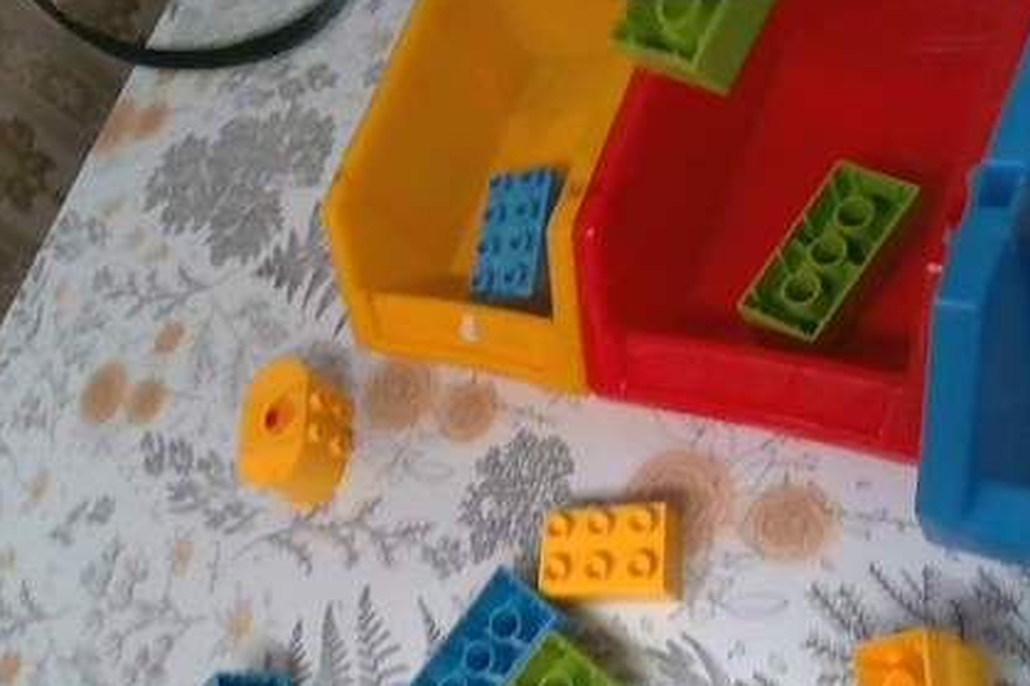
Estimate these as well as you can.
### How far should the jaws open to grab the green brick at column 832, row 247, in meters?
0.031

### How wide is the orange brick at column 610, row 554 from the gripper's point of view, in meters?
0.035

### Tell me how long the orange brick at column 610, row 554 is, end to end. (Unit: meters)
0.052

### Which is further off, the yellow bin at column 428, row 195 or the orange brick at column 610, row 554?
yellow bin

### Please tell me the depth of the blue brick at column 512, row 234 as seen from the camera. (Unit: meters)
0.405

